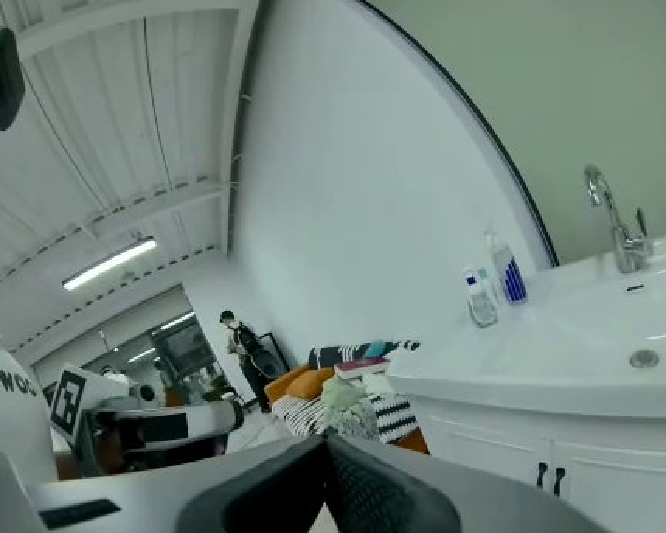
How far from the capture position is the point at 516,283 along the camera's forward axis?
0.525 meters

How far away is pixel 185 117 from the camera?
5.446ft

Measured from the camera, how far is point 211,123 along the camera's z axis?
6.174 feet

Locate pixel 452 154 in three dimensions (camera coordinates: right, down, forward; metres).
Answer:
(0.360, -0.354, 0.669)

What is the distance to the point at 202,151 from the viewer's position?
210.4 cm

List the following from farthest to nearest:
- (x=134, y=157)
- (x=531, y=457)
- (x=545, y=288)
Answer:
(x=134, y=157) > (x=545, y=288) > (x=531, y=457)

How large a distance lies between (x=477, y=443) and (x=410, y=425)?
0.554 m

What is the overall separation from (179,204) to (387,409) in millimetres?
2687

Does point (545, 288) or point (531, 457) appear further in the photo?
point (545, 288)

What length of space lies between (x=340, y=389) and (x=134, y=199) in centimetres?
267.7

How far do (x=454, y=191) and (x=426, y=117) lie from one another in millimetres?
257

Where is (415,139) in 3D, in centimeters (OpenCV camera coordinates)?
(27.3, -44.0, 75.7)

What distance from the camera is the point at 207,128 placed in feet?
6.227

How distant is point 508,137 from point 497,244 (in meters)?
0.414

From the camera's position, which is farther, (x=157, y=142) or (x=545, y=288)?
(x=157, y=142)

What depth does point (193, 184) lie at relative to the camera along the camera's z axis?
239.7 cm

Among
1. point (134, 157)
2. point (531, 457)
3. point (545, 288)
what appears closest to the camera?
point (531, 457)

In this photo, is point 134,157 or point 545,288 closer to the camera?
point 545,288

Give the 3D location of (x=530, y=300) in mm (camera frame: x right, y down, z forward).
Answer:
(515, 66, 505)

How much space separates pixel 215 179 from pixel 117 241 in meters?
1.399

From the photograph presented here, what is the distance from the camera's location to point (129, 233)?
91.20 inches

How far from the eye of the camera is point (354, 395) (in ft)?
3.119

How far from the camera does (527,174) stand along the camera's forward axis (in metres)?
0.635
